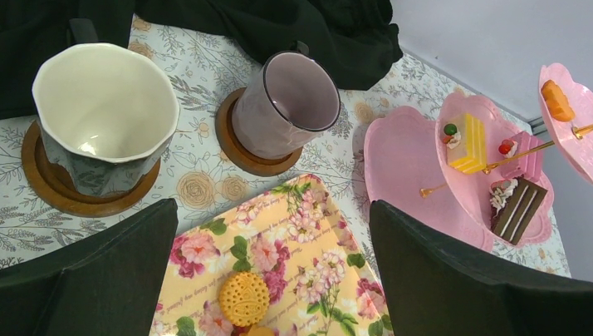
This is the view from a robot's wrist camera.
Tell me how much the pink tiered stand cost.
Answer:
Can't tell from the photo
is the mauve-grey mug at (291, 104) further away than 800 mm from cam
True or false?
Answer:
False.
Which is more close to camera, pixel (206, 29) or the cream-lined dark mug at (104, 116)?
Answer:
The cream-lined dark mug at (104, 116).
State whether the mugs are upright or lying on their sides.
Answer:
Upright
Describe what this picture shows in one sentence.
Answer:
Two mugs on round wooden coasters sit on a patterned surface near a floral napkin with biscuits, a dark cloth and a pink tiered stand holding small cakes, with dark gripper jaws in the foreground.
